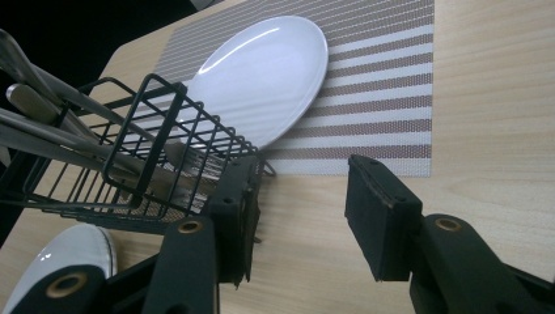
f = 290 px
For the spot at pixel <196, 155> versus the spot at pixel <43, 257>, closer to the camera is the spot at pixel <196, 155>.
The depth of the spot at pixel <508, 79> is 204 mm.
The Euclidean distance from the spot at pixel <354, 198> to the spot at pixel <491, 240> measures 131 mm.
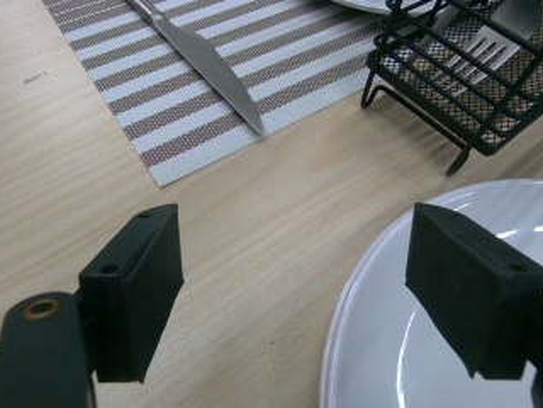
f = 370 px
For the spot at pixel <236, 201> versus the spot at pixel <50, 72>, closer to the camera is the spot at pixel <236, 201>.
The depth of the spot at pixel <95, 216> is 174 mm.
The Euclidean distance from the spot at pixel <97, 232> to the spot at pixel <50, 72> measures 124 mm.
